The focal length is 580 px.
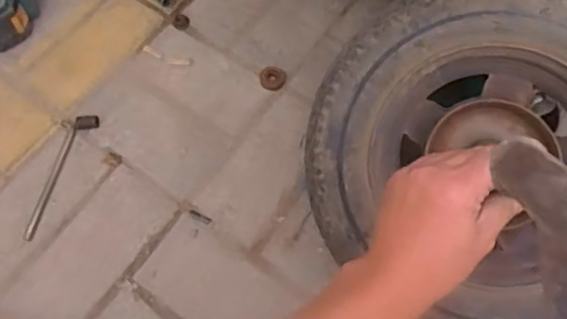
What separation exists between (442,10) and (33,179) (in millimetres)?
499

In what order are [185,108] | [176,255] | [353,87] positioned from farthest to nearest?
[185,108], [176,255], [353,87]

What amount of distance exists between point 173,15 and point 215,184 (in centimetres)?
25.9

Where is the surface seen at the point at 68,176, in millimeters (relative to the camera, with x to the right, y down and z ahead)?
(-256, 17, 696)

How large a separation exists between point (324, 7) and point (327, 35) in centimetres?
4.4

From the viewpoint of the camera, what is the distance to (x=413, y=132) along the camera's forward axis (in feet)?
1.892

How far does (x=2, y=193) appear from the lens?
2.284ft

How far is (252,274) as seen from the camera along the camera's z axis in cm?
65.0

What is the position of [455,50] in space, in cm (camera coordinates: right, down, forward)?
(15.7, -10.2, 52.6)

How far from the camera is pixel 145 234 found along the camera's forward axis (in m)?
0.668

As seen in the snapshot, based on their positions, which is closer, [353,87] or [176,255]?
[353,87]

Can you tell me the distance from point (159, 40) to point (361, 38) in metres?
0.338

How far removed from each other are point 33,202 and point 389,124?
0.417 metres

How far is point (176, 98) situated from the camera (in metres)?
0.737

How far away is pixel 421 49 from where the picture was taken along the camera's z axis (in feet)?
1.738

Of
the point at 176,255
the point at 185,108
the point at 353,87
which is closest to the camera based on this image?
the point at 353,87

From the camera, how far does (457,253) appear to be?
1.261 ft

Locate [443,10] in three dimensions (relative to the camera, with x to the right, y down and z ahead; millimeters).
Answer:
(145, -137, 519)

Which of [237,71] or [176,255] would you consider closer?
[176,255]

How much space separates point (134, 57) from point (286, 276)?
348 millimetres

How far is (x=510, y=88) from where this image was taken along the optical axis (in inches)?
22.11

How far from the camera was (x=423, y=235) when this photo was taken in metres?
0.380
